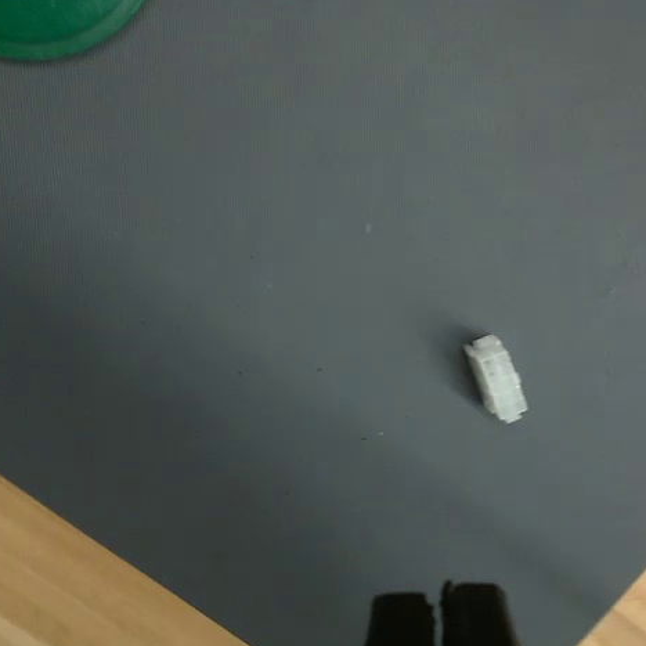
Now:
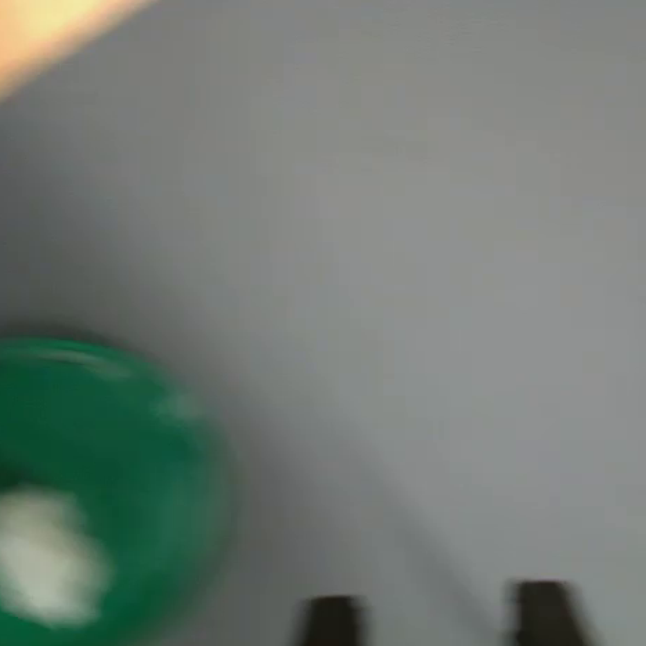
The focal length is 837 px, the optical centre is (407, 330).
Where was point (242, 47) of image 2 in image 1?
out of view
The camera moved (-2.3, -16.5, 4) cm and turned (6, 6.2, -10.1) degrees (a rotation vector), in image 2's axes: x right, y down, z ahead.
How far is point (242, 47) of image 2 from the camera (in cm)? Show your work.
Match in image 1: out of view, so can't triangulate
Depth ≈ 22.8 cm
